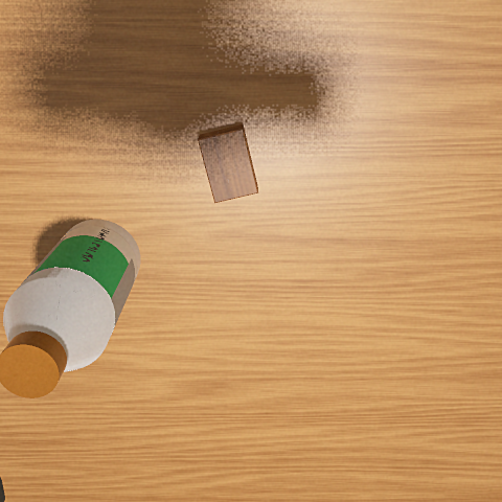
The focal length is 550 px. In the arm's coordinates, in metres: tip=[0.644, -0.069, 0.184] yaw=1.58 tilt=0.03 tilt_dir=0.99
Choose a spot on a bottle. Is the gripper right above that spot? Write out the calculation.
Bottle: at (67, 307)
Going straight down, the gripper lands at: (246, 163)
Gap right in the picture ≈ -0.094 m
Gap up in the picture ≈ -0.055 m
Picture right, in the arm's axes = (cos(yaw), sin(yaw)) = (cos(1.58), sin(1.58)) = (-0.009, 1.000)
Picture up, in the arm's axes = (-sin(yaw), cos(yaw)) = (-1.000, -0.009)
Move = gap right × picture right + gap up × picture up = -0.094 × (-0.009, 1.000) + (-0.055) × (-1.000, -0.009) = (0.056, -0.094) m
Goal = tip + move = (0.644, -0.069) + (0.056, -0.094) = (0.700, -0.163) m
Distance to move = √(0.056² + (-0.094)²) = 0.109 m
Lined up (within 0.02 m)? 0.109 ≥ 0.02, so no
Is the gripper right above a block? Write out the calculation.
Block: at (228, 163)
Going straight down, the gripper lands at: (246, 163)
Gap right in the picture ≈ -0.012 m
Gap up in the picture ≈ 0.000 m
Picture right, in the arm's axes = (cos(yaw), sin(yaw)) = (cos(1.58), sin(1.58)) = (-0.009, 1.000)
Picture up, in the arm's axes = (-sin(yaw), cos(yaw)) = (-1.000, -0.009)
Move = gap right × picture right + gap up × picture up = -0.012 × (-0.009, 1.000) + 0.000 × (-1.000, -0.009) = (0.000, -0.012) m
Goal = tip + move = (0.644, -0.069) + (0.000, -0.012) = (0.644, -0.081) m
Distance to move = √(0.000² + (-0.012)²) = 0.012 m
Lined up (within 0.02 m)? 0.012 < 0.02, so yes
